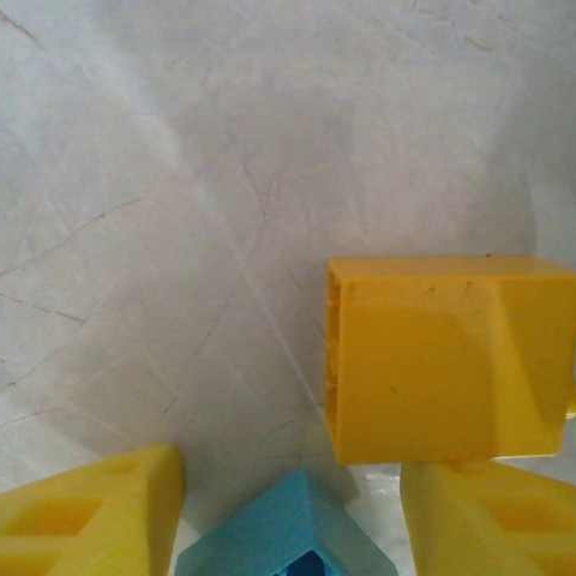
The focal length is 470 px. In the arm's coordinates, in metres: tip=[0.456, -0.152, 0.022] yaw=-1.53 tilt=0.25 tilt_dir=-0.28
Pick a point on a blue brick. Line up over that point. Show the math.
Blue brick: at (282, 535)
Going straight down, the gripper lands at: (291, 467)
Offset right in the picture ≈ -0.003 m
Offset up in the picture ≈ -0.004 m
Picture right, in the arm's axes = (cos(yaw), sin(yaw)) = (cos(-1.53), sin(-1.53)) = (0.041, -0.999)
Picture up, in the arm's axes = (-sin(yaw), cos(yaw)) = (0.999, 0.041)
Move = offset right * picture right + offset up * picture up = -0.003 * (0.041, -0.999) + (-0.004) * (0.999, 0.041) = (-0.004, 0.003) m
Goal = tip + move = (0.456, -0.152) + (-0.004, 0.003) = (0.452, -0.149) m
Length of the move = sqrt((-0.004)^2 + 0.003^2) = 0.005 m
Lined up before the move (within 0.02 m)? 0.005 < 0.02, so yes
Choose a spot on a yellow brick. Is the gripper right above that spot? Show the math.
Yellow brick: at (450, 360)
Going straight down, the gripper lands at: (291, 467)
Offset right in the picture ≈ 0.024 m
Offset up in the picture ≈ 0.027 m
Picture right, in the arm's axes = (cos(yaw), sin(yaw)) = (cos(-1.53), sin(-1.53)) = (0.041, -0.999)
Picture up, in the arm's axes = (-sin(yaw), cos(yaw)) = (0.999, 0.041)
Move = offset right * picture right + offset up * picture up = 0.024 * (0.041, -0.999) + 0.027 * (0.999, 0.041) = (0.028, -0.023) m
Goal = tip + move = (0.456, -0.152) + (0.028, -0.023) = (0.484, -0.175) m
Length of the move = sqrt(0.028^2 + (-0.023)^2) = 0.036 m
Lined up (within 0.02 m)? 0.036 >= 0.02, so no
